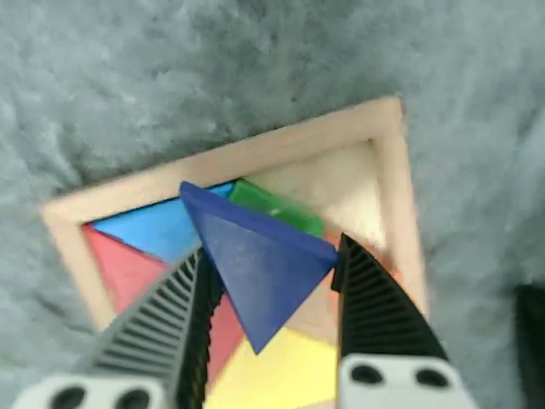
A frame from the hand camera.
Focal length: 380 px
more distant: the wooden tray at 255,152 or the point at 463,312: point at 463,312
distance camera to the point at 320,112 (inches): 5.2
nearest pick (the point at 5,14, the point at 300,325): point at 5,14
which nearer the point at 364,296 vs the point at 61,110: point at 364,296
